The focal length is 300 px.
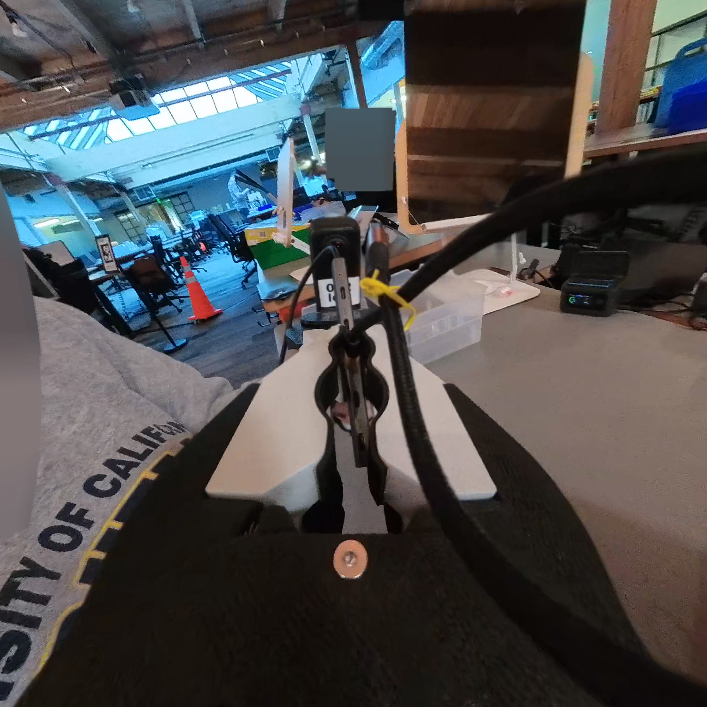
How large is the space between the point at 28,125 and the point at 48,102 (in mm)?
424

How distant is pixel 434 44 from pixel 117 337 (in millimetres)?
723

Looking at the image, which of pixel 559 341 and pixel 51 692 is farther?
pixel 559 341

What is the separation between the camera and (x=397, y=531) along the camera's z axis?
0.950ft

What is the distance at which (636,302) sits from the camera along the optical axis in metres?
0.496

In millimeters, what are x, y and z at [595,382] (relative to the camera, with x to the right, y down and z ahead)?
(312, 38, 382)

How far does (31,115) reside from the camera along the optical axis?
421.1cm

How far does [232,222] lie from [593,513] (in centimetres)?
566.2

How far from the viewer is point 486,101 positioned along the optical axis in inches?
20.69

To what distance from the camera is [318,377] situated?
9.8 centimetres

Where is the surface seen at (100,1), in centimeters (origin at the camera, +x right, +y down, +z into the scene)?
(-293.1, -408.4, 343.9)

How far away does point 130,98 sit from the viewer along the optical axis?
4.213m

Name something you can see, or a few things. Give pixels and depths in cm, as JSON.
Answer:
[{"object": "slim grey hub", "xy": [346, 301], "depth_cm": 16.8}]

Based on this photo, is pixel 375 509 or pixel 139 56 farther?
pixel 139 56

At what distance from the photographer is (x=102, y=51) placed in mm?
3826

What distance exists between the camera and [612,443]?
0.311 m

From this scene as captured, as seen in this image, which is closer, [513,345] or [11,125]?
[513,345]

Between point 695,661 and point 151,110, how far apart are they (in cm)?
661.6
